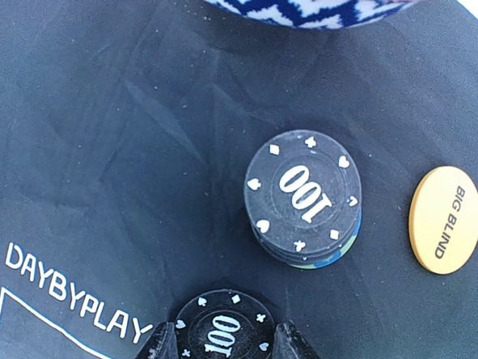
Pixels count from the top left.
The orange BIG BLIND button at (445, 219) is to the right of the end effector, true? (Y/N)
Y
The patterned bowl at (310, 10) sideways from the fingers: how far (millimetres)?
The left-right offset of the patterned bowl at (310, 10) with respect to the end effector is 21 mm to the right.
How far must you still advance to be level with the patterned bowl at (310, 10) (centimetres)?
Along the gripper's pointing direction, the patterned bowl at (310, 10) lies ahead of the fingertips by 0.8 cm.
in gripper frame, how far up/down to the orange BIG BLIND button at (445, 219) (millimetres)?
The up/down move of the end effector in its own frame that lines it up with the orange BIG BLIND button at (445, 219) is 37 mm up.
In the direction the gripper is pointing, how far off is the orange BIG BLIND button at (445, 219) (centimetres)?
Ignoring sideways offset, the orange BIG BLIND button at (445, 219) is ahead of the fingertips along the tool axis by 1.7 cm.
